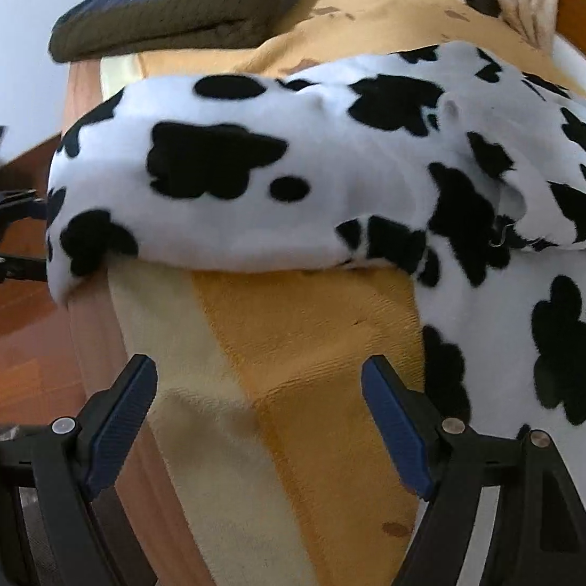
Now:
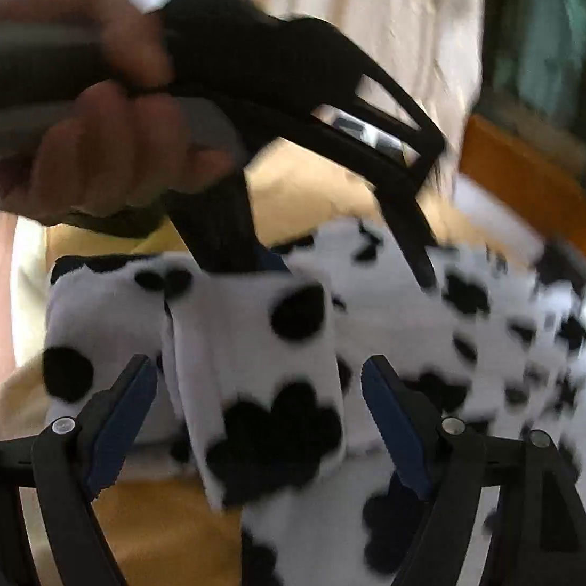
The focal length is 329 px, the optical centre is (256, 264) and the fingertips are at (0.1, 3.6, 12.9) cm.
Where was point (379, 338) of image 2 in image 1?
[521, 143]
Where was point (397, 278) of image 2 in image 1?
[522, 99]
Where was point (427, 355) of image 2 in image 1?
[560, 171]
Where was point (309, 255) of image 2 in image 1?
[435, 68]
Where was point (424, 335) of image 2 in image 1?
[554, 152]
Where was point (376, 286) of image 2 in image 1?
[505, 102]
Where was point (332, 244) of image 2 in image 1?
[454, 61]
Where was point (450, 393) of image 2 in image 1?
out of view
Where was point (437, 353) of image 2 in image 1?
[569, 172]
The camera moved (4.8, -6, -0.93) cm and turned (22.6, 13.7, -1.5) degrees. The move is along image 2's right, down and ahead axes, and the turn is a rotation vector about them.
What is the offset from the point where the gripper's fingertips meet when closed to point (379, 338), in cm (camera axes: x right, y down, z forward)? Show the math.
Match in image 1: (521, 143)
Lens distortion: too large to triangulate
Depth by eye: about 22.9 cm
Right of the camera: about 9.2 cm
Down from the camera: about 5.6 cm
From the fingertips = (right, down, depth) - fingertips = (9.2, 5.6, 22.9) - (0.1, 3.6, 12.9) = (9.1, 2.0, 10.0) cm
Between the fingers? no
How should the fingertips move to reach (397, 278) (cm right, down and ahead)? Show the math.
Match in image 1: (522, 99)
Lens distortion: too large to triangulate
Depth by eye: about 29.4 cm
Right of the camera: about 13.5 cm
Down from the camera: about 1.4 cm
From the fingertips = (right, down, depth) - fingertips = (13.5, 1.4, 29.4) - (0.1, 3.6, 12.9) = (13.4, -2.2, 16.5) cm
Between the fingers? no
